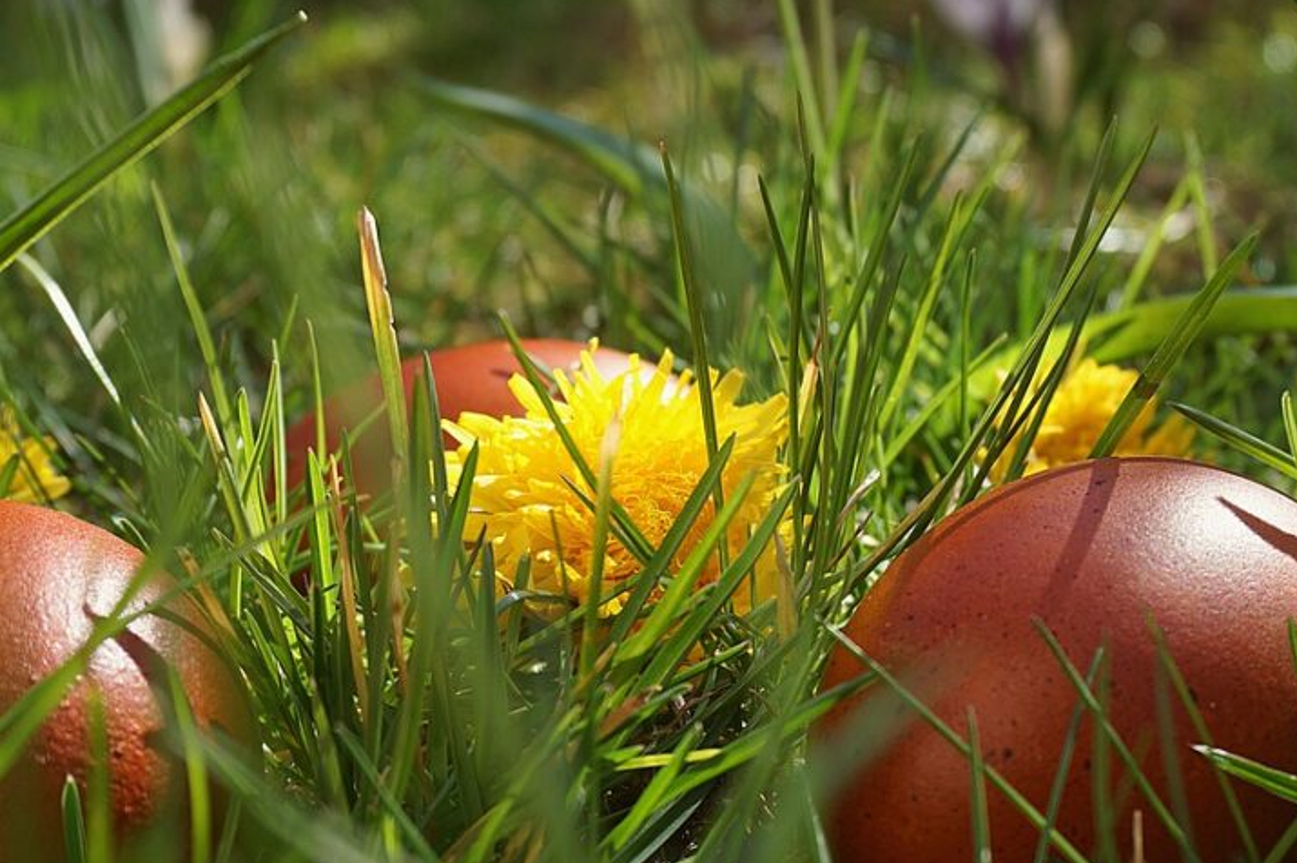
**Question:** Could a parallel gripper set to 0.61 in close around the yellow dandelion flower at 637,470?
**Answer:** No

